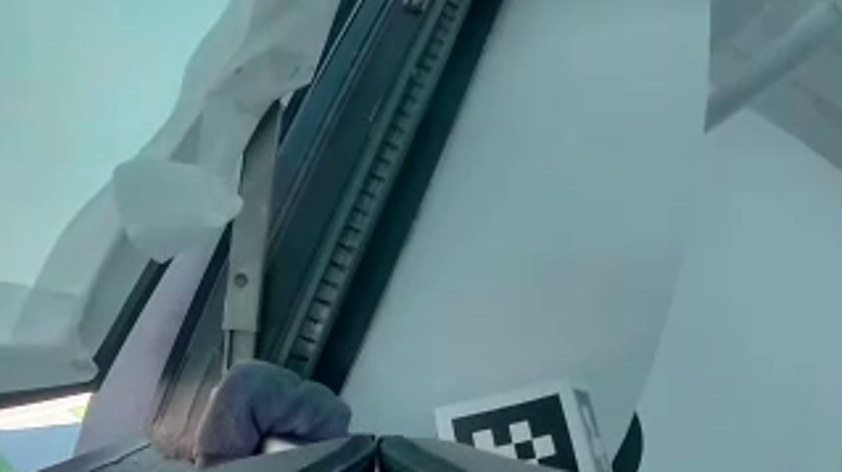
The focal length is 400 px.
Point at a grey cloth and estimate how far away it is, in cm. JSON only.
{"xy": [257, 399], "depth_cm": 23.2}
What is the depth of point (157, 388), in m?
0.340
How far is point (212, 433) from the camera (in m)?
0.221
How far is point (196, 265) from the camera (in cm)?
35.4
